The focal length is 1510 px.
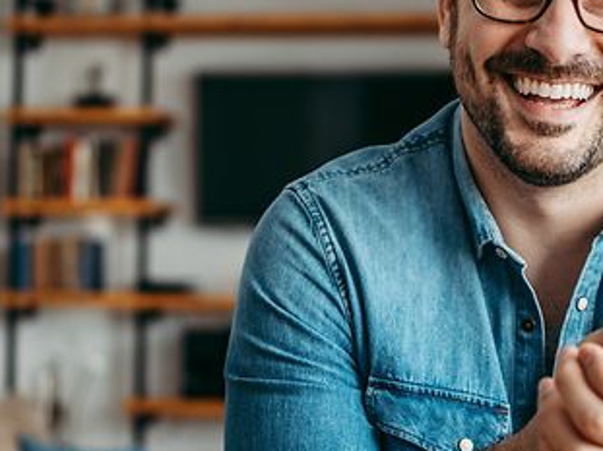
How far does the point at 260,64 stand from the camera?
20.4 feet

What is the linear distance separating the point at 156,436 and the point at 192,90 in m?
1.42

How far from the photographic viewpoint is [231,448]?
130 cm

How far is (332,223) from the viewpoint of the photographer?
1.37 metres

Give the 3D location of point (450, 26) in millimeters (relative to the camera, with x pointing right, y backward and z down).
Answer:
(145, -1459, -194)

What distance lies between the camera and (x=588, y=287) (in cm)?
138

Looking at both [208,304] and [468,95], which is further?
[208,304]

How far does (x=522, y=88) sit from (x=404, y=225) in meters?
0.17

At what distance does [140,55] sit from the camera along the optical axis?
20.7 feet

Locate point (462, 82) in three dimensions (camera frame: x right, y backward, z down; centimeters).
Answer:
(15, -141, -13)

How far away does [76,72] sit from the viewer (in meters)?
6.38

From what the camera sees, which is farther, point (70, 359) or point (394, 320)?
point (70, 359)

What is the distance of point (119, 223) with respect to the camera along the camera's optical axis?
6287 millimetres

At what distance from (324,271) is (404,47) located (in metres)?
4.79

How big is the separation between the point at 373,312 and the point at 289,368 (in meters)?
0.09

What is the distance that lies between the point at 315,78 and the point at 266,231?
4.68m

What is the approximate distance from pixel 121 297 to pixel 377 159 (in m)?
4.60

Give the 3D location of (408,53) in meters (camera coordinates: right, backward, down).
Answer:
(0.43, -6.05, -0.69)

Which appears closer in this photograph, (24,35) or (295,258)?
(295,258)

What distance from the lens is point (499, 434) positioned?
4.35ft

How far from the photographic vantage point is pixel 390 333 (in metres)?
1.34
